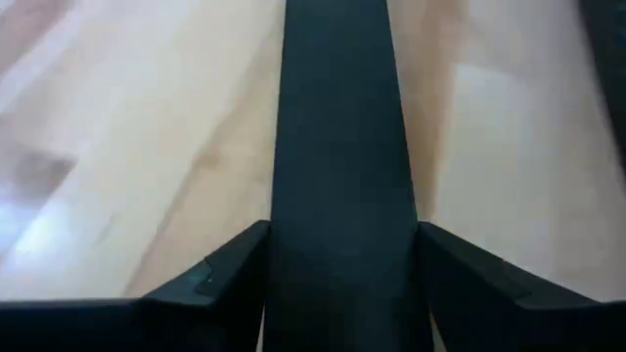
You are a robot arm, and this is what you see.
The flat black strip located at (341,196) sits 1.3cm from the gripper's fingertips.
